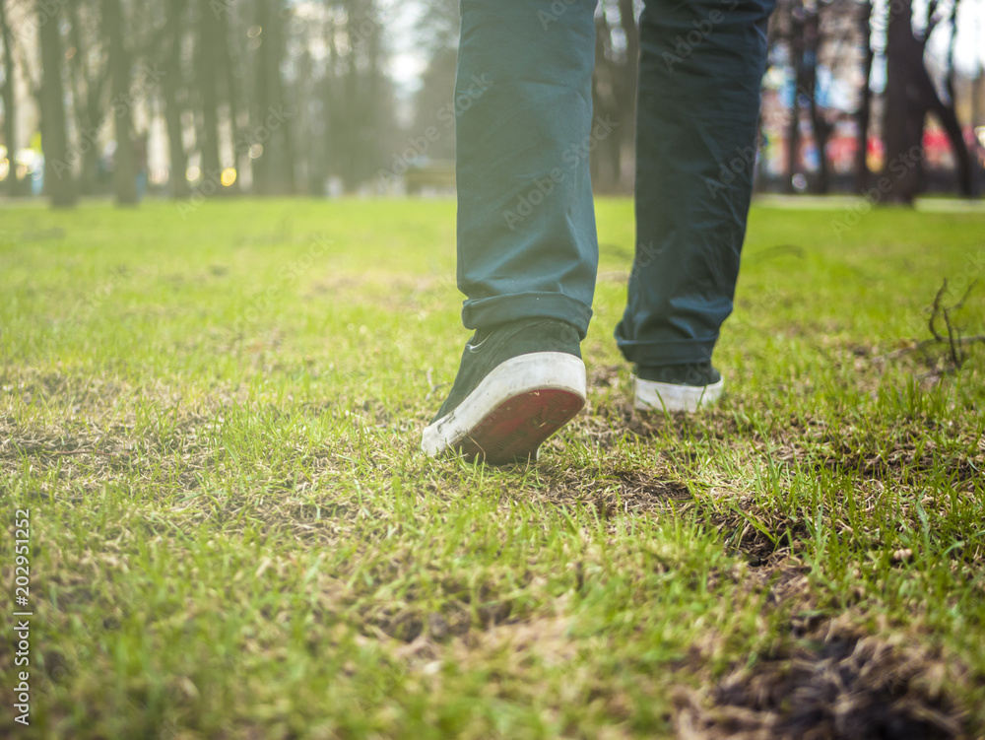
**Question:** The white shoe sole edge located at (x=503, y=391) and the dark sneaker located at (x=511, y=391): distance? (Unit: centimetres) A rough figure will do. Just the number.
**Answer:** 1

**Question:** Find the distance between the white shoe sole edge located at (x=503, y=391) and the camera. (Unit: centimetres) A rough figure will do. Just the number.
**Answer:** 98

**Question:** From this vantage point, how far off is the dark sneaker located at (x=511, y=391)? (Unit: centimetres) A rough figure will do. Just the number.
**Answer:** 97

